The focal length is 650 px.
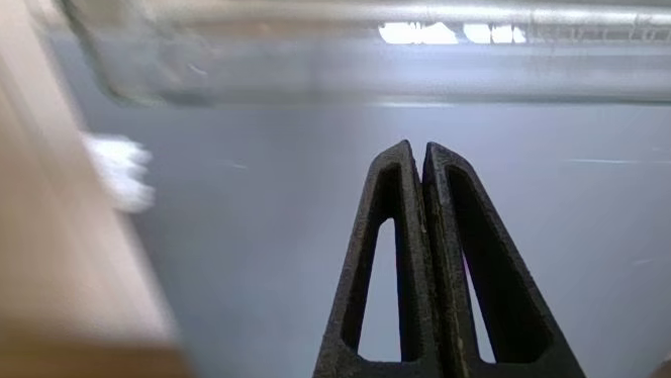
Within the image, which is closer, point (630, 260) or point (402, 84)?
point (402, 84)

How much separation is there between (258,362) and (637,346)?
1.499 feet

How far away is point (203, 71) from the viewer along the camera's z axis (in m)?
0.43

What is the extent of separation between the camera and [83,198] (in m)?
0.69

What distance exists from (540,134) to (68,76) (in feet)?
1.10

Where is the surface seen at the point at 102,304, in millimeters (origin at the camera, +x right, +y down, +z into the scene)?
(-307, 152, 868)

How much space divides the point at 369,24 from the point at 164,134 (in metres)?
0.18

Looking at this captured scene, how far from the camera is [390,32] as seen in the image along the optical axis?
1.346 feet

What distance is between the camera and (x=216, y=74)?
0.44 metres

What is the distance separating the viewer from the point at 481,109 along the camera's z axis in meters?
0.46

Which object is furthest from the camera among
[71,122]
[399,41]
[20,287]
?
[20,287]

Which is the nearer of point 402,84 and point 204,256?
point 402,84

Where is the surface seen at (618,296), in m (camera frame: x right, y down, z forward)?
(0.295, 0.112, 0.664)

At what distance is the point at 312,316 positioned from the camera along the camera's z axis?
27.76 inches

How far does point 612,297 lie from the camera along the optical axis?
66.5 cm

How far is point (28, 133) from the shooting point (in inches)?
23.92

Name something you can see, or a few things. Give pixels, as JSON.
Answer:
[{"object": "fridge drawer", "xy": [482, 35]}]

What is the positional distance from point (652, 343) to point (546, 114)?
1.416 feet
